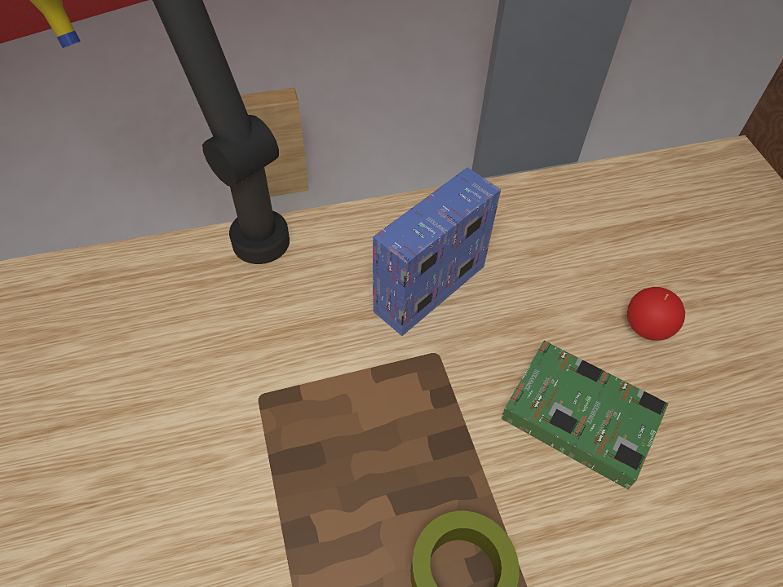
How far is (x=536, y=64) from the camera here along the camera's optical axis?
201.2 centimetres

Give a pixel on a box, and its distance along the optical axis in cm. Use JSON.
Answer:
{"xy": [432, 249], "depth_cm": 81.3}

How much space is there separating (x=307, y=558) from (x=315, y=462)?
0.371ft

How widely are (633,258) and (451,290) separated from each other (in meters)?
0.296

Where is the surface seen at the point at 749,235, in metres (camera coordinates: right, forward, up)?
(0.570, 1.040, 0.093)

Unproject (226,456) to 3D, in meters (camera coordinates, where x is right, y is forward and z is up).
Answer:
(-0.205, 0.808, -0.203)

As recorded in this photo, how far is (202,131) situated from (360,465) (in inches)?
78.49

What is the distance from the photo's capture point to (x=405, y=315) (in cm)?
87.9

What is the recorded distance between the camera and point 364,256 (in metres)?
0.999

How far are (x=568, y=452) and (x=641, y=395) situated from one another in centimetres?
12.3

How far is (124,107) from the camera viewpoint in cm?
255.8

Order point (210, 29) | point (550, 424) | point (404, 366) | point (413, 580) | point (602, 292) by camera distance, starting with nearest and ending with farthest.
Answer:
1. point (413, 580)
2. point (210, 29)
3. point (550, 424)
4. point (404, 366)
5. point (602, 292)

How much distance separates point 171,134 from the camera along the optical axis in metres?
2.470

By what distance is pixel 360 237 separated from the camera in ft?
3.349

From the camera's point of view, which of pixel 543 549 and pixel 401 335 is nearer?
pixel 543 549

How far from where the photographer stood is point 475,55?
2.806 meters

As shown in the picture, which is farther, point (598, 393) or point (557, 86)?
point (557, 86)

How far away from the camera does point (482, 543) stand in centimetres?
73.4
